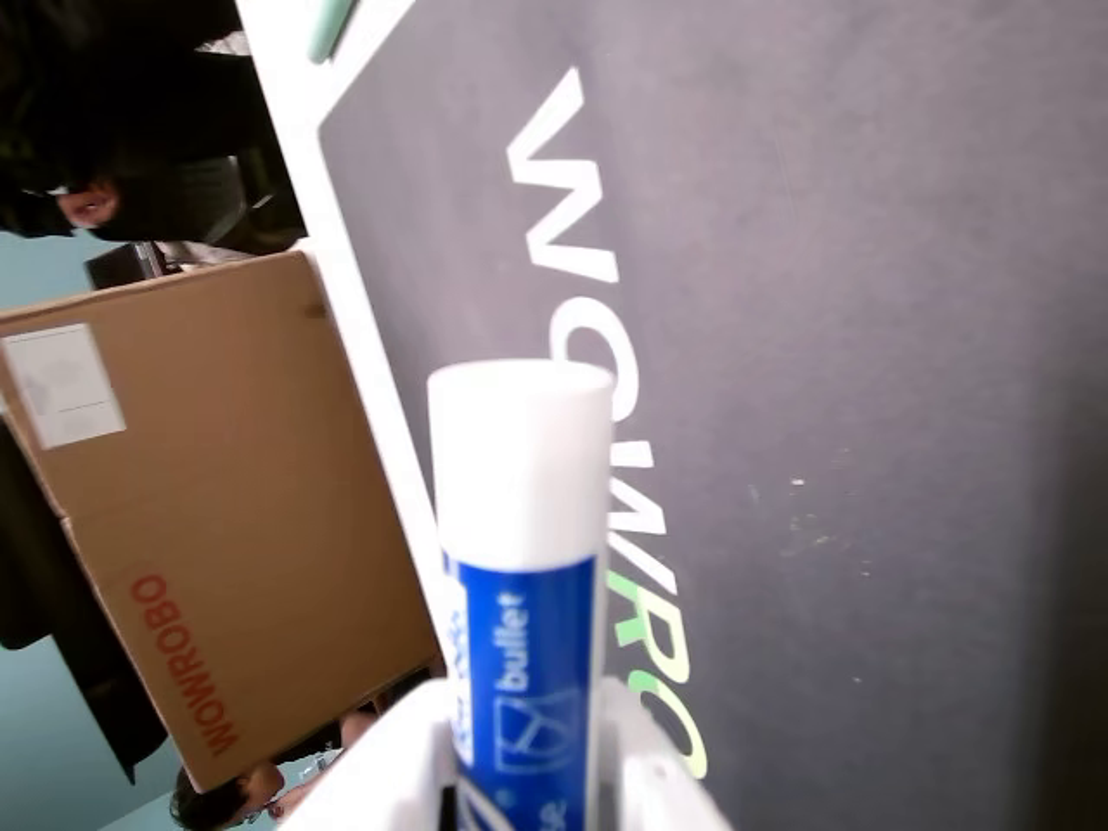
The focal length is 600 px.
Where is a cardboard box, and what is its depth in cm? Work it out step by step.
Location: (191, 518)
Opposite edges: (141, 283), (294, 743)
Size in the image = sqrt((294 - 141)^2 + (743 - 283)^2) = 485 px
Physical size: about 39.8 cm
Depth = focal length * physical size / size in the image = 600 * 39.8 / 485 = 49.2 cm
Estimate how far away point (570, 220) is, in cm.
16.5
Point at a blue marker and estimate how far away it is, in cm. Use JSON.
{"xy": [518, 570], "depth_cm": 7.1}
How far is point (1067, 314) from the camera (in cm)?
8.3
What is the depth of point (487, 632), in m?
0.07
